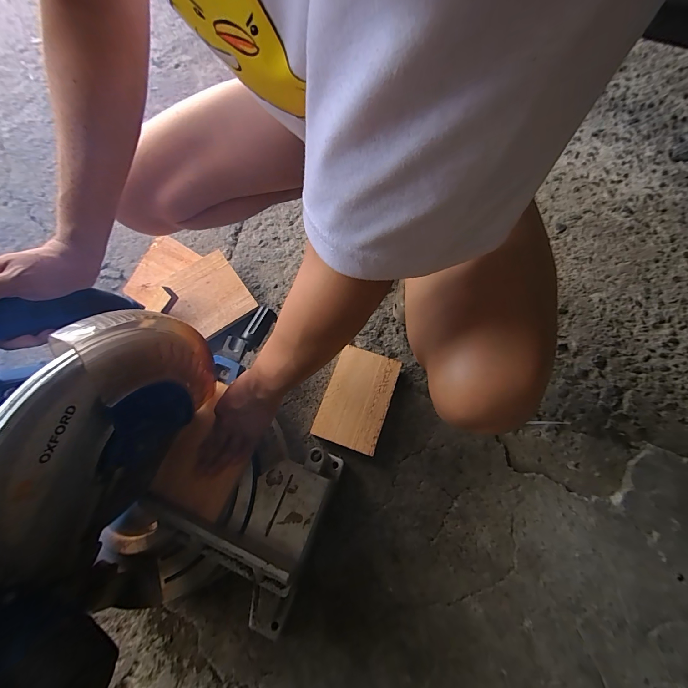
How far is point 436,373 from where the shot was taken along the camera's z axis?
269 mm

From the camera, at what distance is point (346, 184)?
0.494 ft

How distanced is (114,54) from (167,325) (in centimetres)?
26.0

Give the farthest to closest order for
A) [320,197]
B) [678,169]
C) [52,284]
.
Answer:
1. [678,169]
2. [52,284]
3. [320,197]

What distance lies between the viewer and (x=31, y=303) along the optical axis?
33.0 cm

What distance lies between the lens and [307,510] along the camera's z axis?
1.495ft

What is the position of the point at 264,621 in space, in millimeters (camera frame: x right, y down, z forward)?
(-112, 390, 459)

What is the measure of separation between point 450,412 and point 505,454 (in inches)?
14.78

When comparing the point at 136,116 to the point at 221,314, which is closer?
the point at 136,116

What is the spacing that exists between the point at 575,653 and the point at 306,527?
0.416 m

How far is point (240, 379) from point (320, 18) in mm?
362

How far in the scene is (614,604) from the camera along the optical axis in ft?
1.551

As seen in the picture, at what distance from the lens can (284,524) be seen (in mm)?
451

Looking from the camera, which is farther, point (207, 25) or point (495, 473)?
point (495, 473)

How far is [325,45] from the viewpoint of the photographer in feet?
0.403

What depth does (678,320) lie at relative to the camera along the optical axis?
2.035ft

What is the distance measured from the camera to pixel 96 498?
1.133ft

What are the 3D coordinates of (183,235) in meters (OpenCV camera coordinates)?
(-0.362, -0.244, 0.737)

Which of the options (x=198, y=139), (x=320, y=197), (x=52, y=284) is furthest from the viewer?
(x=198, y=139)

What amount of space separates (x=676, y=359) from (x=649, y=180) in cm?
44.5

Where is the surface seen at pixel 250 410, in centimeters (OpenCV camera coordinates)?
(-11.6, 8.3, 40.6)

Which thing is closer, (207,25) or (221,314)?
(207,25)

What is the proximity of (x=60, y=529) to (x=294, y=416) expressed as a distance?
332 millimetres
